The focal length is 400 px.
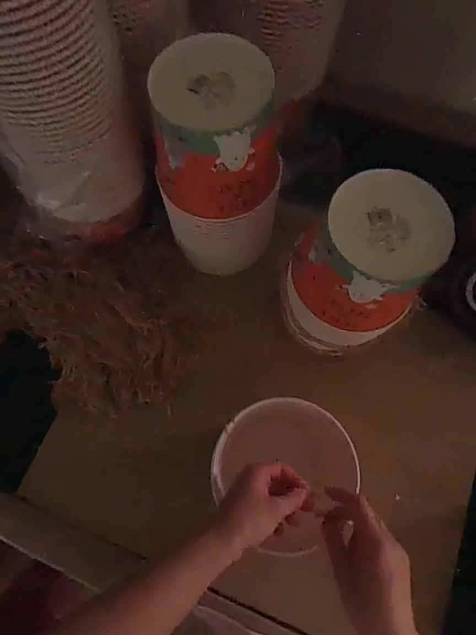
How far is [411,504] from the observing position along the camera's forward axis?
22.46 inches

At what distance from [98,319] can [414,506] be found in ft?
1.712

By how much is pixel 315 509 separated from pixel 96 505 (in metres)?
0.327

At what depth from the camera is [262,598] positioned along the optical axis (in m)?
0.567

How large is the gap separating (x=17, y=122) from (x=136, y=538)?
1.800ft

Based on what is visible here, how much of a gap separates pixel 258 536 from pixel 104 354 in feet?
1.018

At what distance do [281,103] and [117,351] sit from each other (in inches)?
17.05

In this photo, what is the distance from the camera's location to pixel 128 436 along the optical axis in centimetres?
57.1

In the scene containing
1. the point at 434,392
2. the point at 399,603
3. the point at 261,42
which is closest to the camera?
the point at 399,603

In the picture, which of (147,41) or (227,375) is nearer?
(147,41)

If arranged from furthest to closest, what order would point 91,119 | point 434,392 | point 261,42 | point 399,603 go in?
point 434,392
point 261,42
point 91,119
point 399,603

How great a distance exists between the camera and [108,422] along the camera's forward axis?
561 millimetres

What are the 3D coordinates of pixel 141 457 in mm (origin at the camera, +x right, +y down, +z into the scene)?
(-142, 205, 579)

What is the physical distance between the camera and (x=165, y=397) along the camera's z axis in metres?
0.579

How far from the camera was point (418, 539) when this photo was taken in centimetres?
55.3

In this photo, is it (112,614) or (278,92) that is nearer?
(112,614)

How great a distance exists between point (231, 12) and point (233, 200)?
242mm

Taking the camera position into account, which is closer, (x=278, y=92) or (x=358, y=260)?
(x=358, y=260)

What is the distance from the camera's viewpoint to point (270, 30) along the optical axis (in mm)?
525

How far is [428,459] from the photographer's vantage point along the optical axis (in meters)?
0.577

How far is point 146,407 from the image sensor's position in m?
0.573

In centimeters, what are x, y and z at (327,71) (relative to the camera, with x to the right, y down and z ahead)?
(13.5, -37.0, 59.4)

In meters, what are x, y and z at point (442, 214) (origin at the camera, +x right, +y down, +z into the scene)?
(0.206, -0.104, 0.399)
